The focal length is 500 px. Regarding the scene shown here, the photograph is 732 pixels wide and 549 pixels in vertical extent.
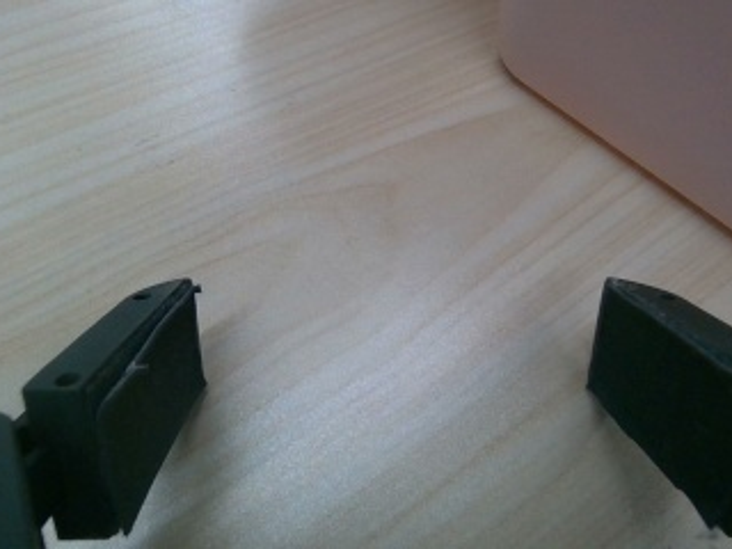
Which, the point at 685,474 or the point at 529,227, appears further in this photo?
the point at 529,227

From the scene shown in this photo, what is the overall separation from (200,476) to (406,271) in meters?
0.061

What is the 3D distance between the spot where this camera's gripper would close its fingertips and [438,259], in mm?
16

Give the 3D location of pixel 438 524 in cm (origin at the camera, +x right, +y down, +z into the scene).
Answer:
(1.3, 4.6, 9.0)

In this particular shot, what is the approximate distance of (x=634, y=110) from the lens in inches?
4.78

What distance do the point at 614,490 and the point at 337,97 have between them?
0.117 metres

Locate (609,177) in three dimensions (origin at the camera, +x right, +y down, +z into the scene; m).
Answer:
(0.064, -0.025, 0.132)

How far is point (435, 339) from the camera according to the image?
108 mm

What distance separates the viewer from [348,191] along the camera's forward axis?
12.6cm

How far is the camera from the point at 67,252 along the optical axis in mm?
114

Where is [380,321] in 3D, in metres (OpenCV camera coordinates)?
(0.003, 0.010, 0.109)

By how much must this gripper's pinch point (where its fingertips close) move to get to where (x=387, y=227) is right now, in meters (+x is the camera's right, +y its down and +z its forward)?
(0.000, -0.019, 0.008)

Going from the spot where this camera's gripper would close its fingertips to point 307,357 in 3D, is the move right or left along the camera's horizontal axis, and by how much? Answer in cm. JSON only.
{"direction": "left", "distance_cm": 1.8}

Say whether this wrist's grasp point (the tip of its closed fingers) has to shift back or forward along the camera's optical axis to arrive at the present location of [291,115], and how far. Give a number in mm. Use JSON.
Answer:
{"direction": "forward", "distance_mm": 24}

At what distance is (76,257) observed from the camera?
113mm

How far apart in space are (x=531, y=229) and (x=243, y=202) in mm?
71

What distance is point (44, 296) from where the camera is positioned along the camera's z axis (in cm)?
10.8

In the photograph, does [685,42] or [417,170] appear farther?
[417,170]

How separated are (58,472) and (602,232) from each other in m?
0.120

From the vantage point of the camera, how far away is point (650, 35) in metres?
0.108

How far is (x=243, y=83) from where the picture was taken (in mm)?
143

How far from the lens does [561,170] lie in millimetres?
132

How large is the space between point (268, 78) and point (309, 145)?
0.029m

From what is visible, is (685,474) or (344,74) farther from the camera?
(344,74)

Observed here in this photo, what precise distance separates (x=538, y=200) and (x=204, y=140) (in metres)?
0.089

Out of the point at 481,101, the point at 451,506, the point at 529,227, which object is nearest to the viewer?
the point at 451,506

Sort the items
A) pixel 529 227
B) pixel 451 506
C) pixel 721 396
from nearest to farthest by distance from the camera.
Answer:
pixel 721 396 → pixel 451 506 → pixel 529 227
